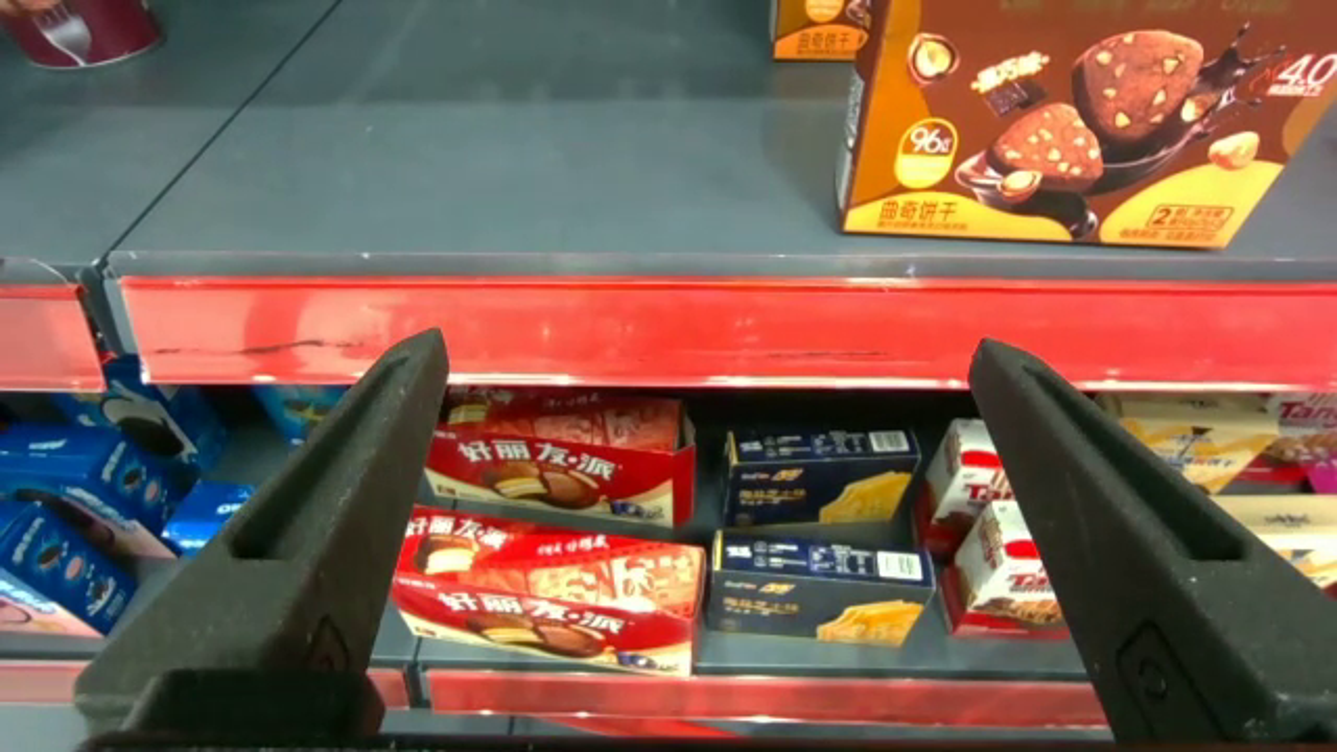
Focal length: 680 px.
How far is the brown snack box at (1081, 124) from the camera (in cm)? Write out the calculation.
Real size ≈ 14.3 cm
Edges: (847, 124), (1315, 124)
Apparent size = 1315 − 847 = 468 px
Distance from the camera = focal length × real size / apparent size = 680 × 14.3 / 468 = 20.8 cm
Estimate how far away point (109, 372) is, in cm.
28.1
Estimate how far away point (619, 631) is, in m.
0.506
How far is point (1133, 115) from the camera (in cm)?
21.5
